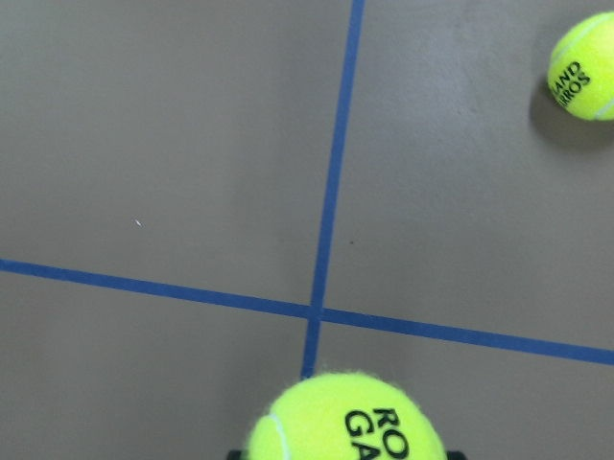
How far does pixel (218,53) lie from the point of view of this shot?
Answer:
I'd say 37.9 centimetres.
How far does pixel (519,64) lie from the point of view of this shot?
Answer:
I'd say 34.3 centimetres.
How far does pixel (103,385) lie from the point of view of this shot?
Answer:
I'd say 35.5 centimetres.
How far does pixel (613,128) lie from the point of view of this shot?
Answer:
I'd say 32.7 centimetres.
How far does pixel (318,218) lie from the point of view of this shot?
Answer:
I'd say 34.9 centimetres.
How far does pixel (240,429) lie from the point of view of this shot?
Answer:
I'd say 33.5 centimetres.
